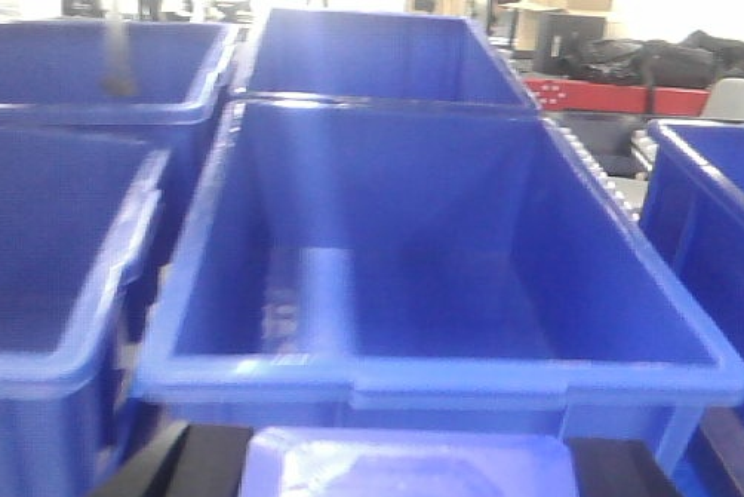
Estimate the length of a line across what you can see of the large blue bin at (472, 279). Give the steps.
Real size ≈ 33.8 cm
Opposite edges: (176, 250), (694, 302)
Apparent size = sqrt((694 - 176)^2 + (302 - 250)^2) = 521 px
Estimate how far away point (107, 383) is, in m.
0.435
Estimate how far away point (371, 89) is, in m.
1.167
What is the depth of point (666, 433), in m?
0.416
